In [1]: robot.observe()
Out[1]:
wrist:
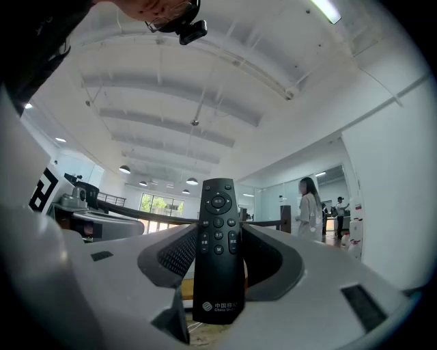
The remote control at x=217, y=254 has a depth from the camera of 0.10m.
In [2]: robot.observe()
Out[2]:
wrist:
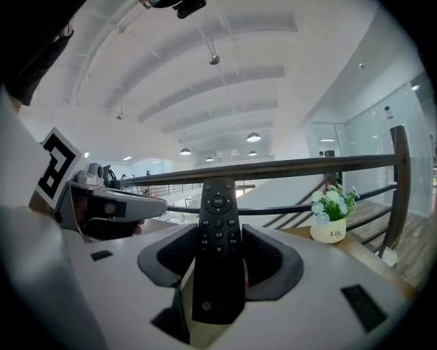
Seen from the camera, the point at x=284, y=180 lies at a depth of 1.66m.
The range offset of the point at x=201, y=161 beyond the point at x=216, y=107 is 3.67m.
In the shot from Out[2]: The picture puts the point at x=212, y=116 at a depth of 4.12m.
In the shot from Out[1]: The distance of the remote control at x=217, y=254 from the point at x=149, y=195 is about 7.23m.
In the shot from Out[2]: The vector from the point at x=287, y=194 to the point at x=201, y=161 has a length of 6.28m.
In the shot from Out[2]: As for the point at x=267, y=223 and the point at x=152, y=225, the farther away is the point at x=267, y=223.
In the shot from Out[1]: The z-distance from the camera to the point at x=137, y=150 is 4.32m.
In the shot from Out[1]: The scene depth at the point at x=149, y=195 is 5.70m.
